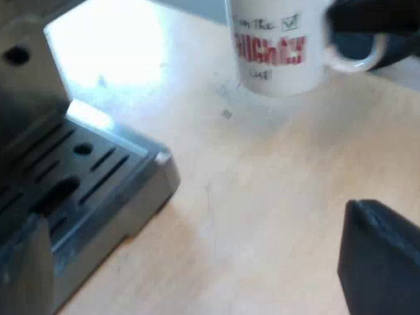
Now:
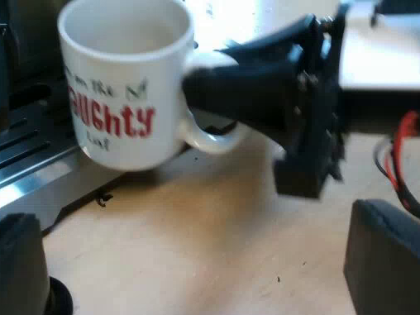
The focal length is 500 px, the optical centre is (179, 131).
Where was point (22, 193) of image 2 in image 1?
out of view
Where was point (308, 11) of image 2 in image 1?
[202, 55]
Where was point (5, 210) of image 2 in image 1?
out of view
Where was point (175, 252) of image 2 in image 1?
out of view
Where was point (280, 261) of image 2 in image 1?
out of view
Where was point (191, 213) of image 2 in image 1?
out of view
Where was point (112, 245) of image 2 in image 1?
out of view
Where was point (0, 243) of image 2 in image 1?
on the gripper
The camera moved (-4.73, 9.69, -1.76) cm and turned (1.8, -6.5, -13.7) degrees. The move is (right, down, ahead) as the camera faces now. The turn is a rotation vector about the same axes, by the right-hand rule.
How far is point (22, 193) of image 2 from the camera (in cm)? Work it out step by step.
Same point in image 1: out of view, so can't triangulate
Depth ≈ 32.5 cm
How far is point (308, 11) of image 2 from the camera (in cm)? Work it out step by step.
Same point in image 1: (202, 55)
Lens distortion: small
With the camera's turn undone = (202, 55) rotated by (-1.8, 6.5, 13.7) degrees = (274, 84)
Parallax in y = 84 − 11 = 73 px
Pixels from centre = 84 − 131 = -47 px
Depth = (focal length × move down − pixels from centre × move ahead) / parallax = (500 × 9.69 − (-47) × (-1.76)) / 73 = (4845 − 82.72) / 73 = 4762.28 / 73 = 65.2 cm
